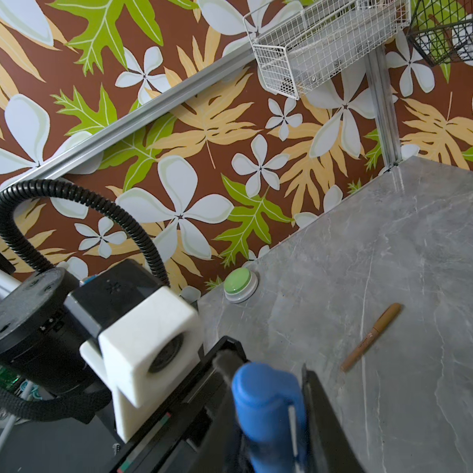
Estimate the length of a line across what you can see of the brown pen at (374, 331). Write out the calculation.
Actual size ≈ 13.8 cm
Opposite edges: (341, 369), (399, 304)
Apparent size = √((399 - 341)² + (369 - 304)²) = 87 px
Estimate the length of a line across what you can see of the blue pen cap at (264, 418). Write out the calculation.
Actual size ≈ 1.8 cm
Opposite edges: (239, 424), (304, 410)
Apparent size = √((304 - 239)² + (424 - 410)²) = 66 px
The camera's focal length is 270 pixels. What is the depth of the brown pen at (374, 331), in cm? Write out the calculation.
Distance = focal length · actual size / apparent size = 270 · 13.8 / 87 = 42.8 cm
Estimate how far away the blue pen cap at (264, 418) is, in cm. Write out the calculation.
Distance = focal length · actual size / apparent size = 270 · 1.8 / 66 = 7.4 cm
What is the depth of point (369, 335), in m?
0.426
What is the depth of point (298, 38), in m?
0.566
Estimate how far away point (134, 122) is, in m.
0.524
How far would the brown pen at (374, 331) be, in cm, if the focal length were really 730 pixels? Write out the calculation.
Distance = focal length · actual size / apparent size = 730 · 13.8 / 87 = 115.8 cm
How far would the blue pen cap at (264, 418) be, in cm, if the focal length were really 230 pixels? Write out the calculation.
Distance = focal length · actual size / apparent size = 230 · 1.8 / 66 = 6.3 cm
